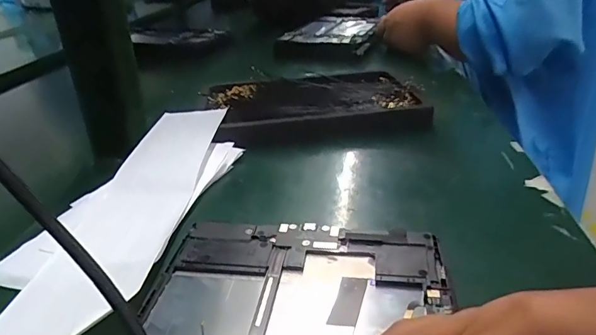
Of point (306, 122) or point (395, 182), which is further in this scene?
point (306, 122)

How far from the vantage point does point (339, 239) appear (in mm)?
257

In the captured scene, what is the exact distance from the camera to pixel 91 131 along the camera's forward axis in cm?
39.8

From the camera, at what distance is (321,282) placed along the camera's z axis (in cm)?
23.1

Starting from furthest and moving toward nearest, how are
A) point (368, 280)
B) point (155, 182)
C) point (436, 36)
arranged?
1. point (436, 36)
2. point (155, 182)
3. point (368, 280)

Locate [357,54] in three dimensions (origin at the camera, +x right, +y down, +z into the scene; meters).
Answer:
(0.097, -0.185, 0.724)

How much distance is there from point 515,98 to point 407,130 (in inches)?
11.44

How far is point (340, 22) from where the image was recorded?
0.886 meters

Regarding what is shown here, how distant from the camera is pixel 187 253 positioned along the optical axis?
250 millimetres

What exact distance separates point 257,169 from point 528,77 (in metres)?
0.456

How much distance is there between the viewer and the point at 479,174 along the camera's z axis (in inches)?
15.06

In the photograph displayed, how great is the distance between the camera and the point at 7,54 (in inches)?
45.01

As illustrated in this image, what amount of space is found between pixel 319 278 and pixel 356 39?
573 mm

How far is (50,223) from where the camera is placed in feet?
0.545

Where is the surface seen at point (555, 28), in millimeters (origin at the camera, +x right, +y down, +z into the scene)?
(341, -185, 585)

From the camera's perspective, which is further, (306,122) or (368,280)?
(306,122)

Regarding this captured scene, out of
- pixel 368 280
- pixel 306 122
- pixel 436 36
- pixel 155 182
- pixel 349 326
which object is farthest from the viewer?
pixel 436 36

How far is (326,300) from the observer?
8.67 inches

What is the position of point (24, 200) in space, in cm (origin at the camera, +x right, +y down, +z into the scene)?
(-10.1, 1.2, 16.3)

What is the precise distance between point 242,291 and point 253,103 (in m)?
0.321

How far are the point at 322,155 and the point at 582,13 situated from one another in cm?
43.1

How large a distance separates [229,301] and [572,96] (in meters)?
0.675

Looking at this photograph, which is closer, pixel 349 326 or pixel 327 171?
pixel 349 326
